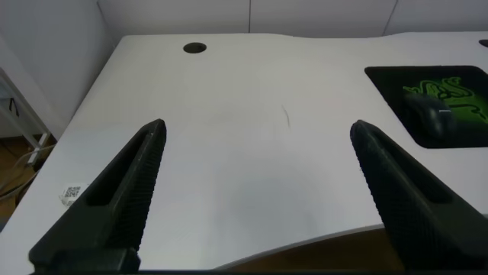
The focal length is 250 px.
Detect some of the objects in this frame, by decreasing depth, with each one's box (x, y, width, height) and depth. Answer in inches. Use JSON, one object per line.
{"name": "black mouse pad", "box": [364, 66, 124, 82], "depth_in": 20.3}
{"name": "black computer mouse", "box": [403, 94, 53, 47], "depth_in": 16.2}

